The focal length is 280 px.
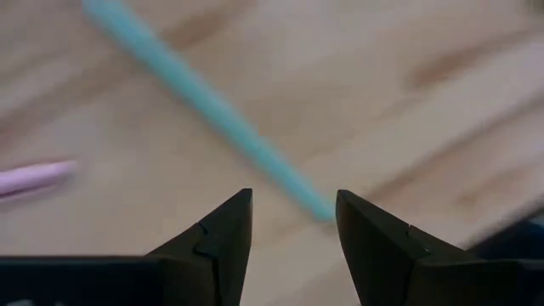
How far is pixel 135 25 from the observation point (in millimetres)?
116

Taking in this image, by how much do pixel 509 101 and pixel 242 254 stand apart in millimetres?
206

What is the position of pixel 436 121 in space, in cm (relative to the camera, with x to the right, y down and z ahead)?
(10.3, -2.1, 17.3)

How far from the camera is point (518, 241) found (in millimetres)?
235

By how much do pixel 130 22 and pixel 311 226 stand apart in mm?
146

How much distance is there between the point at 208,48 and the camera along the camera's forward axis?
0.415 ft

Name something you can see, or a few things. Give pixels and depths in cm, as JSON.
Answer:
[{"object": "pink pen", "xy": [34, 179], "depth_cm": 12.6}, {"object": "teal pencil", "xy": [213, 111], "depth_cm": 13.6}]

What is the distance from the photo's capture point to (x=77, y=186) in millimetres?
133

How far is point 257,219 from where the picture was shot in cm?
16.5

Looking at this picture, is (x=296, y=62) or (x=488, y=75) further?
(x=488, y=75)

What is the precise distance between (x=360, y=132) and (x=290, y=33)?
0.226 ft

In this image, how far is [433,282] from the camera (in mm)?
53

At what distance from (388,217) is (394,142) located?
4.06 inches

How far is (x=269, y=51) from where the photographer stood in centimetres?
13.3

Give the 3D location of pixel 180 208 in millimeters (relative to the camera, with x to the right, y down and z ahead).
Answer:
(-51, 29, 150)

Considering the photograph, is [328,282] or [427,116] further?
[328,282]

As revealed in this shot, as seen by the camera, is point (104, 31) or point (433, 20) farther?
point (433, 20)

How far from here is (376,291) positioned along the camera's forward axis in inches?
2.91
